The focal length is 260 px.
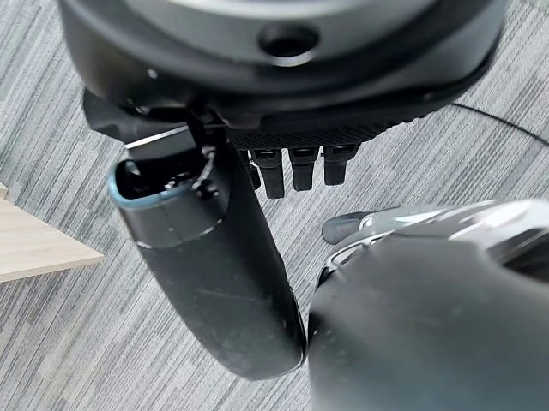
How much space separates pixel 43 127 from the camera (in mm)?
642

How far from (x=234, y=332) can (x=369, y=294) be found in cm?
5.9

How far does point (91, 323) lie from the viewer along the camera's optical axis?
679mm

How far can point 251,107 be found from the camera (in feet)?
0.163

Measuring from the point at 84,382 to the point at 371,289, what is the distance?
917 mm

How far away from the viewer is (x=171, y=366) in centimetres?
66.3

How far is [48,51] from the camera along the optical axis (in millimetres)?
615

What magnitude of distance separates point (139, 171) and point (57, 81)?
2.671 ft

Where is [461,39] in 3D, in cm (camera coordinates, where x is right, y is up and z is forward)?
(3.8, 3.5, 5.2)

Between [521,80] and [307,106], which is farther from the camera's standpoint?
[521,80]

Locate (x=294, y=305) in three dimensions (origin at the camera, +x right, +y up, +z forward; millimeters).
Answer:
(7, -33, 93)

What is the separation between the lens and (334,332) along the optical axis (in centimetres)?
9.3

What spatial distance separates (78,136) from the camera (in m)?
0.632

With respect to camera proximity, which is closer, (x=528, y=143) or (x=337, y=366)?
(x=337, y=366)

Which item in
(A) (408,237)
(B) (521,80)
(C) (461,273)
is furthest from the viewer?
(B) (521,80)

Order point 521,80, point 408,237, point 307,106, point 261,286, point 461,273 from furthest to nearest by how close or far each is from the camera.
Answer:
point 521,80 > point 408,237 > point 461,273 > point 261,286 > point 307,106

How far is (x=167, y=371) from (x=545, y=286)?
0.786m

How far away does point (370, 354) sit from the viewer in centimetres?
7.9

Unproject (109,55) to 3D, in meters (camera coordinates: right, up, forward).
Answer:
(-0.030, 0.029, 0.046)

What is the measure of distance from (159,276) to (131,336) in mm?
748

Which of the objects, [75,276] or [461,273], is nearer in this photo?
[461,273]

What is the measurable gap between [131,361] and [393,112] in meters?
0.838

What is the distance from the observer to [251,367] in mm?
87
